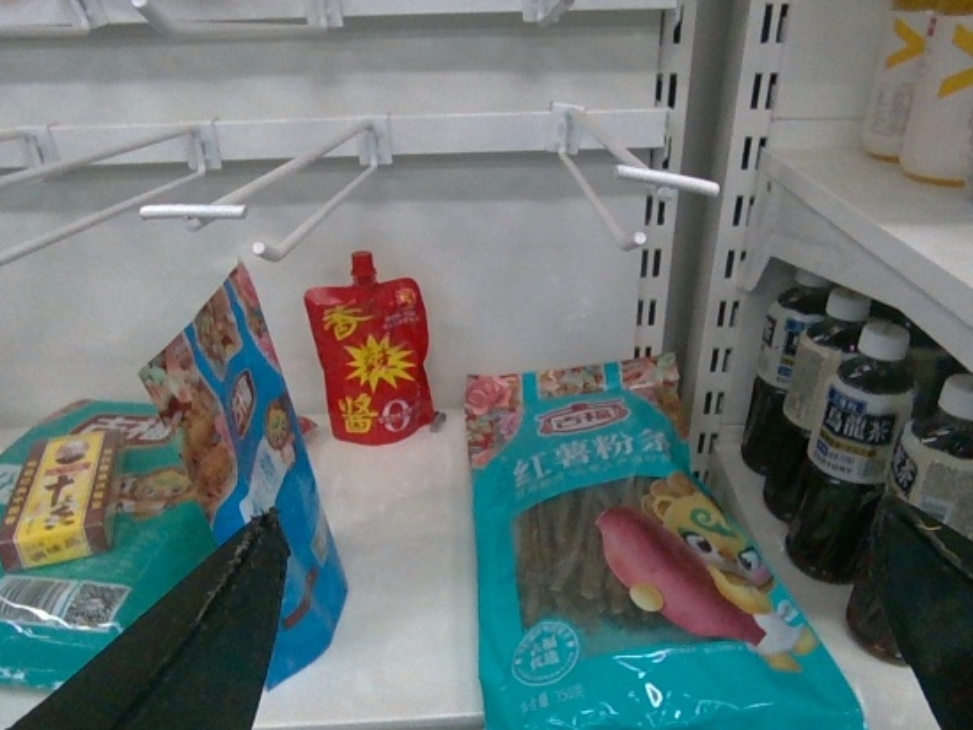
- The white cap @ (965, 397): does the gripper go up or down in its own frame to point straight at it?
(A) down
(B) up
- (A) down
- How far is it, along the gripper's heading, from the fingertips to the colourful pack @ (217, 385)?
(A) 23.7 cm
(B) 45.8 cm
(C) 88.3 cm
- (A) 23.7 cm
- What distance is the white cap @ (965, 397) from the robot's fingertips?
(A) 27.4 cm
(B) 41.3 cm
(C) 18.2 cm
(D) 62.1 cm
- (B) 41.3 cm
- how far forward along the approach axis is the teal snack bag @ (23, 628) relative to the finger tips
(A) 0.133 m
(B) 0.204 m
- (B) 0.204 m
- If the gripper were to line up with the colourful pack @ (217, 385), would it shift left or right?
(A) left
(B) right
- (A) left
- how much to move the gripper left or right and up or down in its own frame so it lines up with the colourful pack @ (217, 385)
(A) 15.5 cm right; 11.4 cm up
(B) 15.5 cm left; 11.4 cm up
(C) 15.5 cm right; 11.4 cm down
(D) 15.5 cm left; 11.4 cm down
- (D) 15.5 cm left; 11.4 cm down
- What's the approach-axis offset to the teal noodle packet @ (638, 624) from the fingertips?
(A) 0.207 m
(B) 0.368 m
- (A) 0.207 m
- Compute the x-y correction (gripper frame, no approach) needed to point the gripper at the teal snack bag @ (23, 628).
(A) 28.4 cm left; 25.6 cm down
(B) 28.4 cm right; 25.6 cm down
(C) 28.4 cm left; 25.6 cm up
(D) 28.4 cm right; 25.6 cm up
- (A) 28.4 cm left; 25.6 cm down
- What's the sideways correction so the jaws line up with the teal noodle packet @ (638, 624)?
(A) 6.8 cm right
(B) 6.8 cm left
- (A) 6.8 cm right
